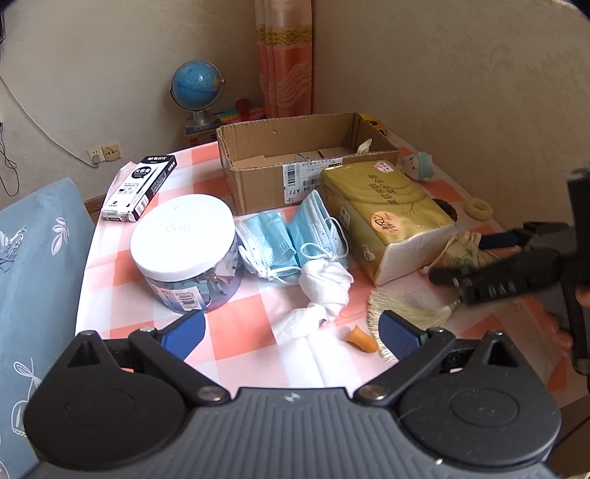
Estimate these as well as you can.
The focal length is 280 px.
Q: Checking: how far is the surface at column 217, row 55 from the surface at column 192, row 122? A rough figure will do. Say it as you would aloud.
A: Three hundred thirty-five millimetres
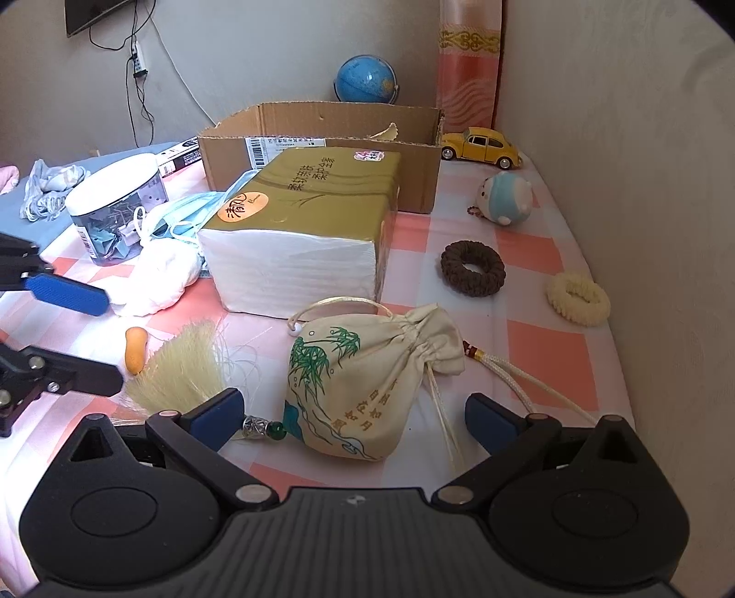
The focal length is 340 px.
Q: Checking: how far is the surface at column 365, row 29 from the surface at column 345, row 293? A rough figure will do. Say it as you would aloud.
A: One thousand two hundred thirty-one millimetres
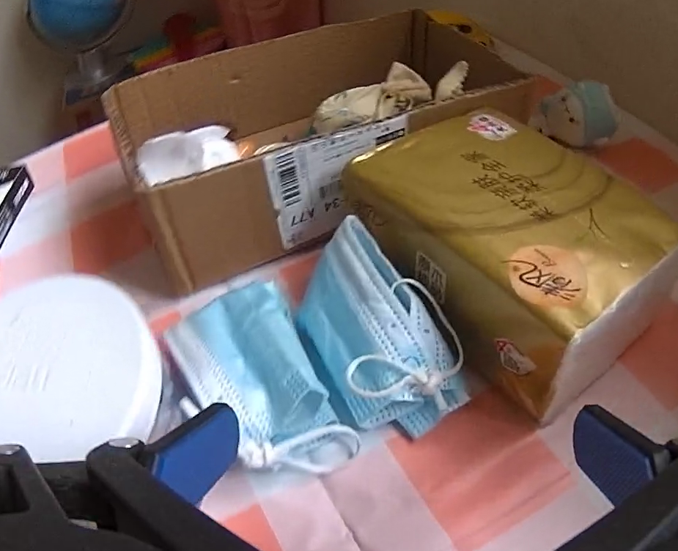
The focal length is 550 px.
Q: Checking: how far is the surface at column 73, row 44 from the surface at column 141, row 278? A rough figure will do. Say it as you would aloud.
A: Eight hundred forty-six millimetres
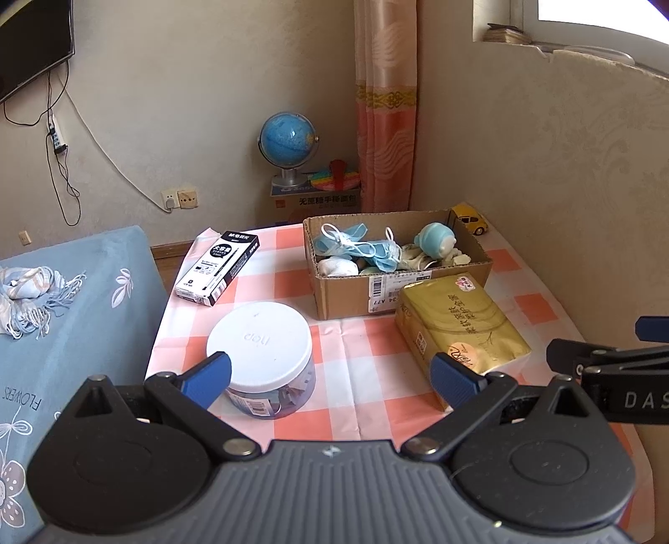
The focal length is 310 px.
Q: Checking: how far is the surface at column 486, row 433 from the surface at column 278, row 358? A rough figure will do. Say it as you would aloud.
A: Two hundred nineteen millimetres
